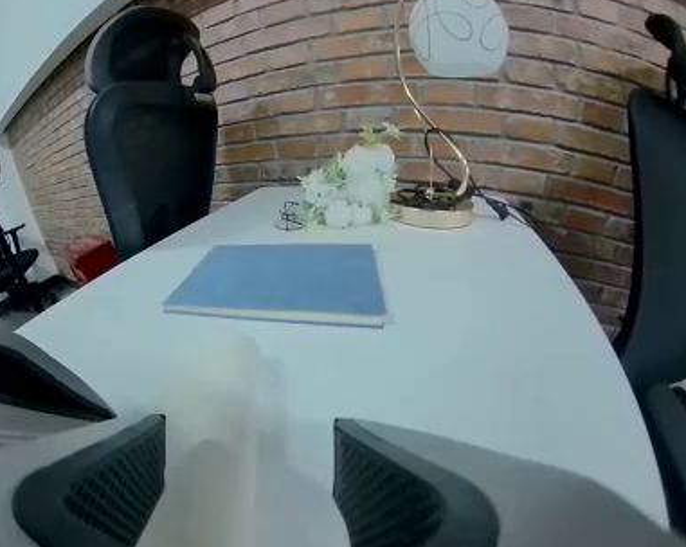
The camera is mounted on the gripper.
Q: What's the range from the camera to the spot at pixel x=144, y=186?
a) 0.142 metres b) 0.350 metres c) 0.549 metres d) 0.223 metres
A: b)
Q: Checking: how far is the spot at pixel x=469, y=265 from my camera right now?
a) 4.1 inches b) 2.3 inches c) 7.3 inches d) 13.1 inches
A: d)
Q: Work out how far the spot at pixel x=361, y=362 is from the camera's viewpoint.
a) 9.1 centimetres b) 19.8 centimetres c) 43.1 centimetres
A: b)
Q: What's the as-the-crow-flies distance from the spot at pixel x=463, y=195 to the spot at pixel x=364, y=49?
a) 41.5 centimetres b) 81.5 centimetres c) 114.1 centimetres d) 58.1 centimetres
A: a)
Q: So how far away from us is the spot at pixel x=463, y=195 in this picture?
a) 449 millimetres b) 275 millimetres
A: a)
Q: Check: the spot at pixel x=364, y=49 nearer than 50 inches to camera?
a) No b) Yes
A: b)
